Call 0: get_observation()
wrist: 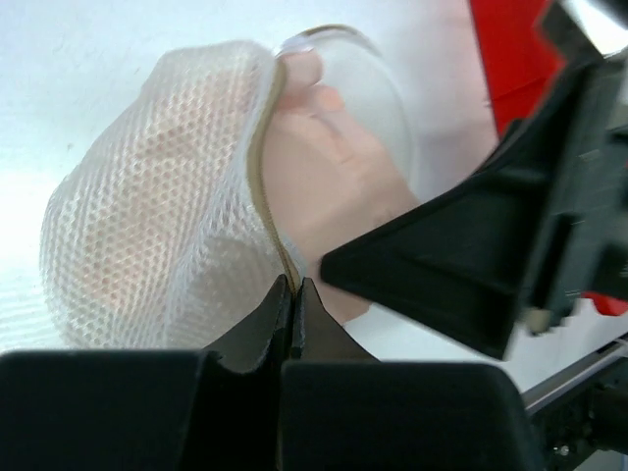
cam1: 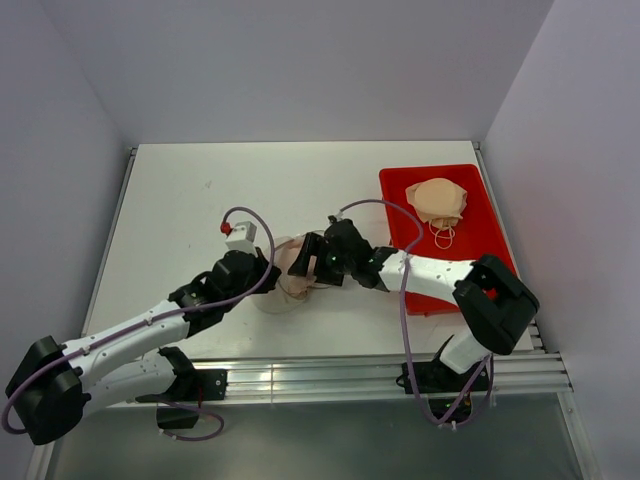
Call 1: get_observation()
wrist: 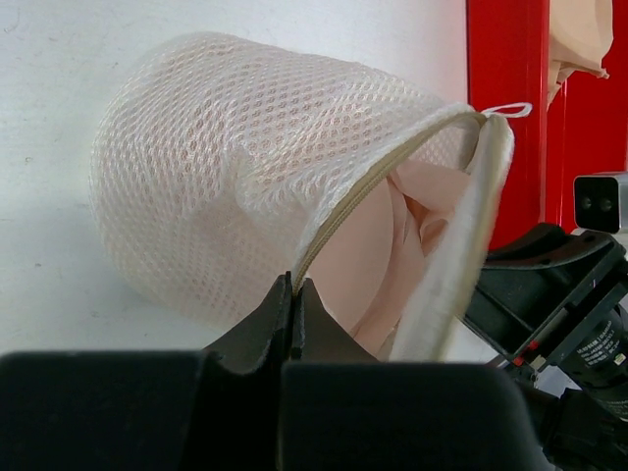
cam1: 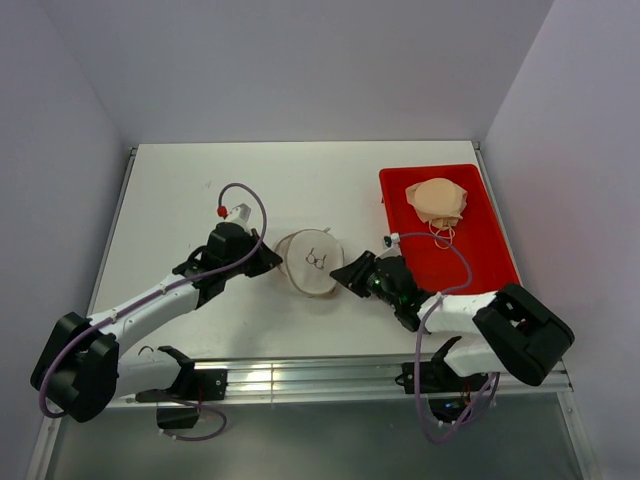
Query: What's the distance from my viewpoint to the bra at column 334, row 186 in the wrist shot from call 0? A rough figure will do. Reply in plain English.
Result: Seen from the camera, the bra at column 334, row 186 in the wrist shot from call 0 lies at a depth of 20 cm.
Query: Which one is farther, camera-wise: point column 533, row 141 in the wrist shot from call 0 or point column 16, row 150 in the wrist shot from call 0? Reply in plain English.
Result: Depth comparison of point column 533, row 141 in the wrist shot from call 0 and point column 16, row 150 in the wrist shot from call 0: the farther is point column 16, row 150 in the wrist shot from call 0.
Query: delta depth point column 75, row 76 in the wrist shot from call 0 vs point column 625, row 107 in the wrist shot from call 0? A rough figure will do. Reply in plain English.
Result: Depth-wise, point column 75, row 76 in the wrist shot from call 0 exceeds point column 625, row 107 in the wrist shot from call 0 by 10 cm.
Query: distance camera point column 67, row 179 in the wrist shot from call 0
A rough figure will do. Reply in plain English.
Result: Measured from the camera, point column 67, row 179 in the wrist shot from call 0 is 21 cm away.
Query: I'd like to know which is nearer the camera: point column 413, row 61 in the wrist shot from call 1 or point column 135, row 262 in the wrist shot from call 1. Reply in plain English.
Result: Between point column 413, row 61 in the wrist shot from call 1 and point column 135, row 262 in the wrist shot from call 1, the lens is nearest to point column 135, row 262 in the wrist shot from call 1.
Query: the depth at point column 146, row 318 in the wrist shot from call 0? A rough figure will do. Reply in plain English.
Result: The range from the camera to point column 146, row 318 in the wrist shot from call 0 is 19 cm.
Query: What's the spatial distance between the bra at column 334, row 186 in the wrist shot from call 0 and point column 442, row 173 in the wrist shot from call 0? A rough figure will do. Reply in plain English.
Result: The segment joining the bra at column 334, row 186 in the wrist shot from call 0 and point column 442, row 173 in the wrist shot from call 0 has a length of 18 cm.
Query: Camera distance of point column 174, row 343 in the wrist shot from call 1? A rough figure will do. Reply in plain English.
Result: The distance from the camera to point column 174, row 343 in the wrist shot from call 1 comes out to 22 cm.
